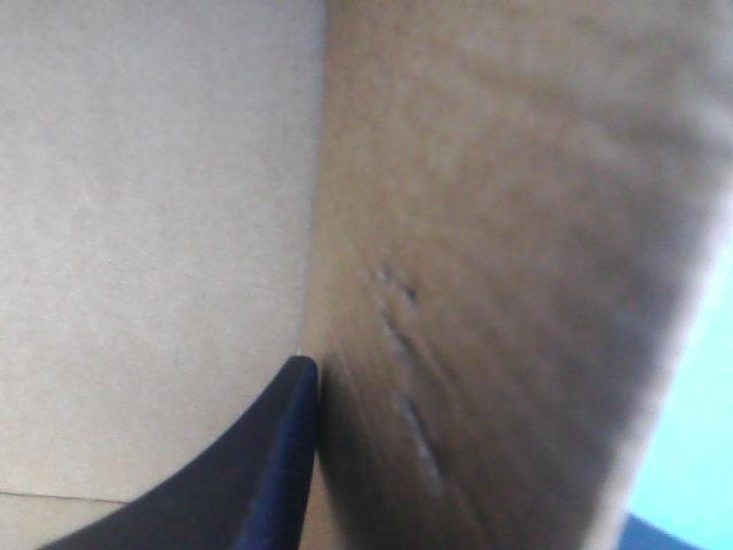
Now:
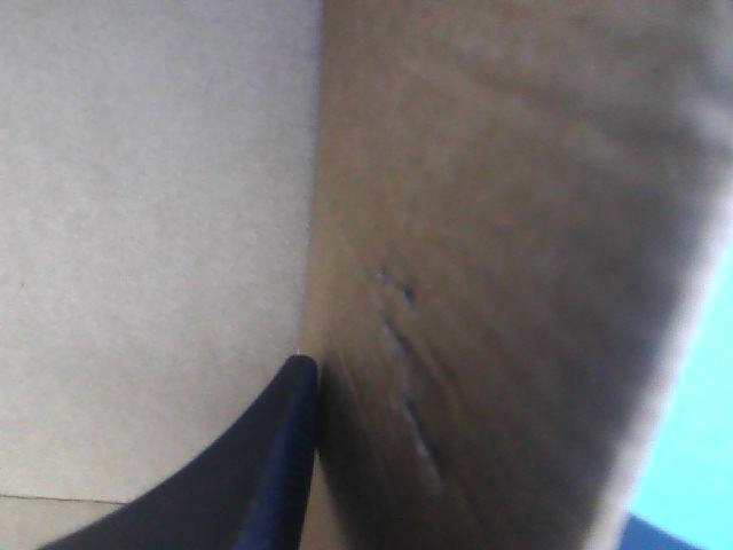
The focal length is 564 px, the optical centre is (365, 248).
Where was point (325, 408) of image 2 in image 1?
moved
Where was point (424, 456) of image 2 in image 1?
moved
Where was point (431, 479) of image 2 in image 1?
moved
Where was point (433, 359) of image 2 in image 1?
moved
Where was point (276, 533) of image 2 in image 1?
on the gripper
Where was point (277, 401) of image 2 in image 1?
on the gripper
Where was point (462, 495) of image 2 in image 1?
on the gripper
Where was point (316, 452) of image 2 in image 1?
moved
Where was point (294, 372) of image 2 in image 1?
on the gripper
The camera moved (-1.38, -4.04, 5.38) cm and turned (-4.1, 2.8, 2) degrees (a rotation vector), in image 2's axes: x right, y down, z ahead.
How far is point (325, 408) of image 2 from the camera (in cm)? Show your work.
In image 1: it moved, so can't triangulate
Estimated depth ≈ 11.6 cm
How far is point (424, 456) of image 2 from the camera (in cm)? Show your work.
In image 1: it moved, so can't triangulate
Estimated depth ≈ 7.8 cm
